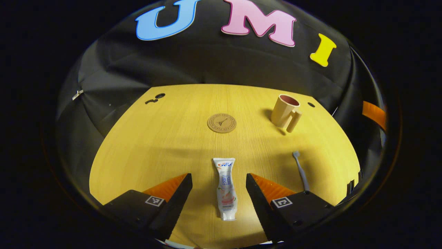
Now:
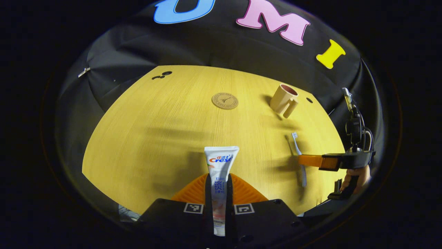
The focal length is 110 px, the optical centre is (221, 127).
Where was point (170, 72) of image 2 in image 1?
[163, 94]
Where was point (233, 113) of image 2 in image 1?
[232, 136]
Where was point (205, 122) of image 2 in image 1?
[202, 151]
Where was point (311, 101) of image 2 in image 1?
[313, 106]
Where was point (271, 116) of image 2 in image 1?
[273, 132]
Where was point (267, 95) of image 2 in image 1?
[267, 109]
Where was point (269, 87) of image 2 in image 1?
[268, 99]
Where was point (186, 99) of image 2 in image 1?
[180, 124]
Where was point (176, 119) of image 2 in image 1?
[171, 150]
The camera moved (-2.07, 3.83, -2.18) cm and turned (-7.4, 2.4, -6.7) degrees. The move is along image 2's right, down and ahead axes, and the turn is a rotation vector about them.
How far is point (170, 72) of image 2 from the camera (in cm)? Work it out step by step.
Match in image 1: (163, 94)
Lens distortion: too large to triangulate
Depth ≈ 44.8 cm
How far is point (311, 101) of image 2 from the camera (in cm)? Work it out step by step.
Match in image 1: (313, 106)
Lens distortion: too large to triangulate
Depth ≈ 50.0 cm
